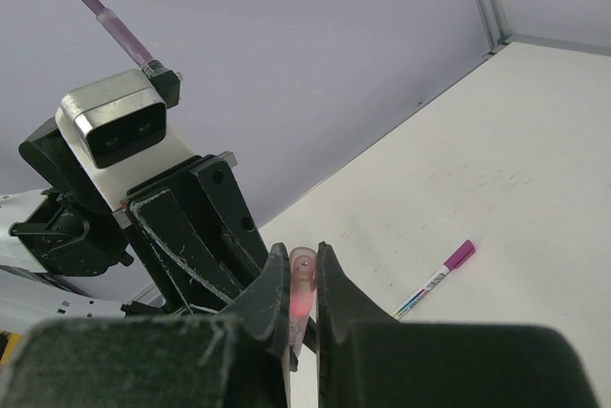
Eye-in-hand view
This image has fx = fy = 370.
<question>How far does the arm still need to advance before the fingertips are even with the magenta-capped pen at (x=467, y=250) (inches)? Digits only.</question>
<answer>5.7</answer>
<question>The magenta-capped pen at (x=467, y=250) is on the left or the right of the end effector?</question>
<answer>right</answer>
